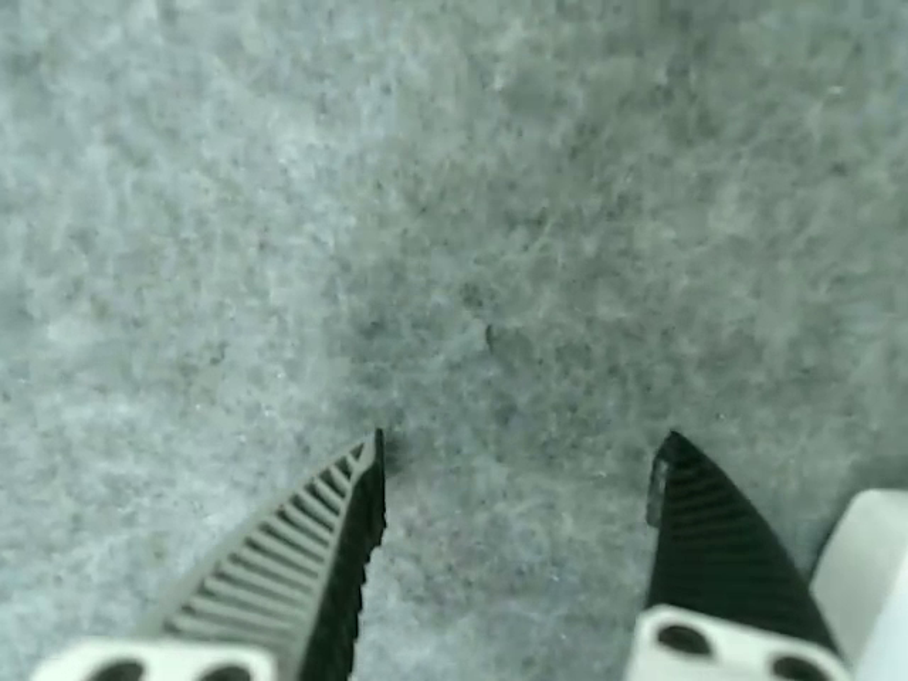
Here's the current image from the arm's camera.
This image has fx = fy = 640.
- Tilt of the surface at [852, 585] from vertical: 1°
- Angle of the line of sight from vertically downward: 17°
